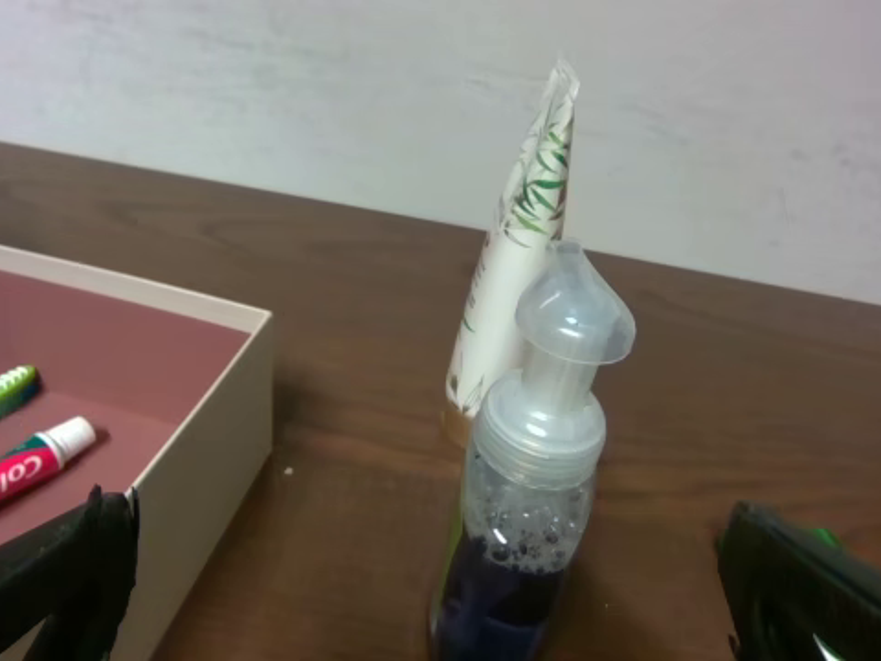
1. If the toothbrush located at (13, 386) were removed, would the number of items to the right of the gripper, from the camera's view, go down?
no
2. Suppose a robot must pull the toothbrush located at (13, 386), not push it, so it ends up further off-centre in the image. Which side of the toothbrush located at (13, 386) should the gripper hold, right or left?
left
